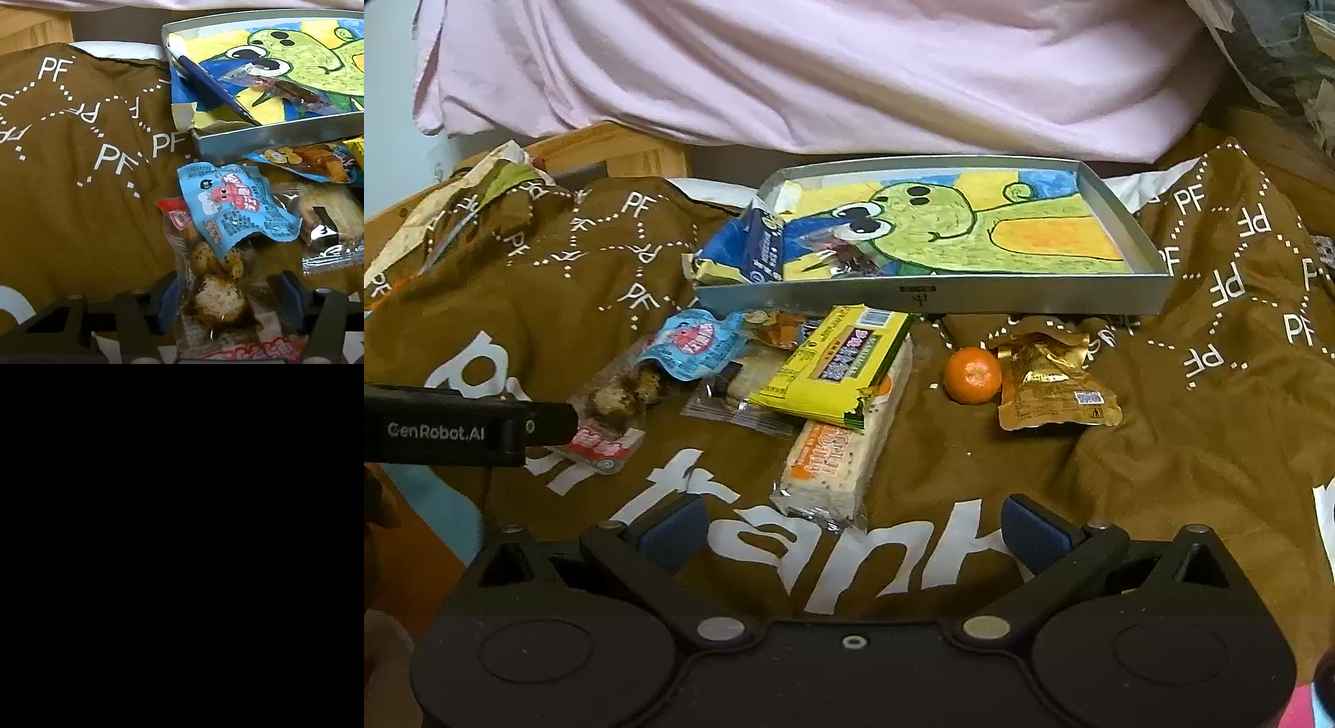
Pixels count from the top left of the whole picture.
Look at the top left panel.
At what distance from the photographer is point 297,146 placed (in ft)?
0.692

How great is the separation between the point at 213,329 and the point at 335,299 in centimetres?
6.7

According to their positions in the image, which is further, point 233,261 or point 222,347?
point 233,261

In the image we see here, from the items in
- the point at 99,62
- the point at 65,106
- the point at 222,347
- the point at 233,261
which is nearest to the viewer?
the point at 222,347

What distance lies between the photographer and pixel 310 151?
19.8cm

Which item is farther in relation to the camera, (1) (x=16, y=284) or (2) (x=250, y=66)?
(2) (x=250, y=66)

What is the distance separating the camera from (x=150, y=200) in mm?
203

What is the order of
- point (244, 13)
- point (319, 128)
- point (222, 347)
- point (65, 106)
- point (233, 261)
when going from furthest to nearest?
point (244, 13), point (65, 106), point (319, 128), point (233, 261), point (222, 347)

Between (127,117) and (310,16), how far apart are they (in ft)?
1.081

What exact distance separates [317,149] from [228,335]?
145 mm

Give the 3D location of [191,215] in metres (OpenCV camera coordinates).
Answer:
(0.005, 0.020, 0.178)

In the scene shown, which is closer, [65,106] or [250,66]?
[65,106]

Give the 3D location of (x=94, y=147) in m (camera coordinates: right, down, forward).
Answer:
(-0.069, -0.027, 0.221)

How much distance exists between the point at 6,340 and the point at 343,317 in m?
0.097

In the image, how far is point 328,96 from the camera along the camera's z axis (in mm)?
266

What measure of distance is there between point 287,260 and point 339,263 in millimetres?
31

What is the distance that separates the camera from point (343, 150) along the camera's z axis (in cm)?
19.4

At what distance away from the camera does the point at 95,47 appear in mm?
327

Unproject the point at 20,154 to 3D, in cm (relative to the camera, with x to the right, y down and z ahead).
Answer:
(-11.9, -2.2, 19.0)

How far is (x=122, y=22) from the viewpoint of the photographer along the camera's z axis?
1.203 feet

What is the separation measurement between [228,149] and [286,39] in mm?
247

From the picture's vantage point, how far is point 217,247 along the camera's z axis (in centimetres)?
15.2

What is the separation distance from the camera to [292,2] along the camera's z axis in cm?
35.4
